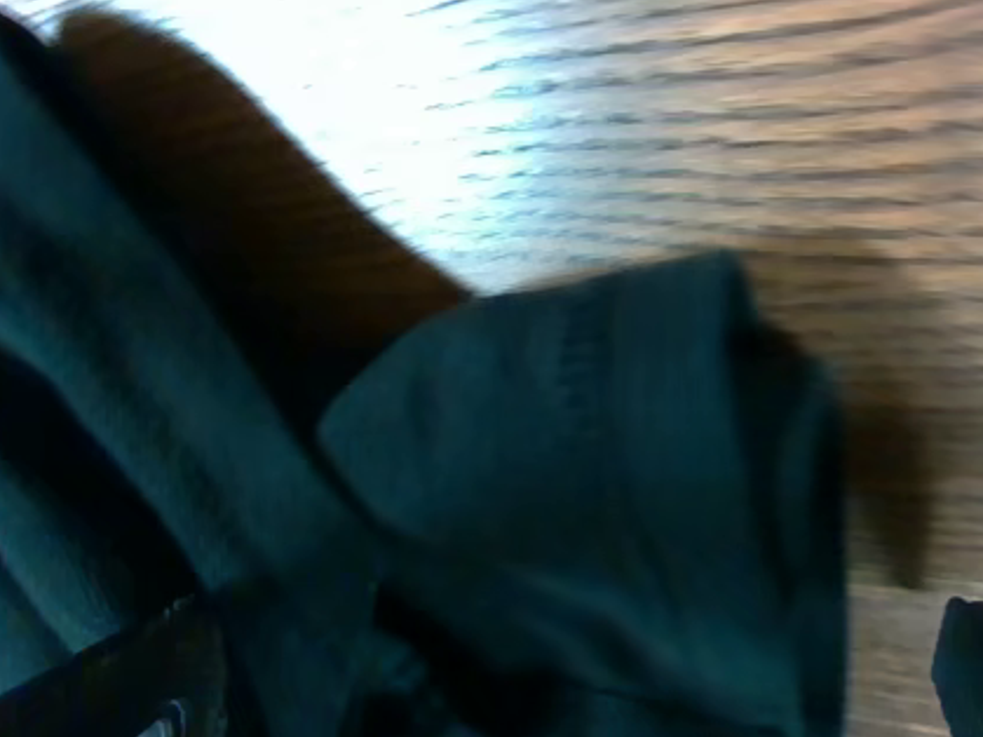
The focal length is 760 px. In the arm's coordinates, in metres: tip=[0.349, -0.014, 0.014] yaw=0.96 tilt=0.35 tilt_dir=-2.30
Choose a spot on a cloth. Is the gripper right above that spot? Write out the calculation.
Cloth: pixel (510, 564)
Spot straight below the gripper: (623, 586)
Offset right in the picture ≈ -0.016 m
Offset up in the picture ≈ 0.001 m
Picture right, in the arm's axes = (cos(yaw), sin(yaw)) = (cos(0.96), sin(0.96)) = (0.574, 0.819)
Picture up, in the arm's axes = (-sin(yaw), cos(yaw)) = (-0.819, 0.574)
Move = offset right × picture right + offset up × picture up = -0.016 × (0.574, 0.819) + 0.001 × (-0.819, 0.574) = (-0.010, -0.013) m
Target = tip + move = (0.349, -0.014) + (-0.010, -0.013) = (0.339, -0.027) m
Distance to move = √((-0.010)² + (-0.013)²) = 0.016 m
Lined up (within 0.02 m)? 0.016 < 0.02, so yes
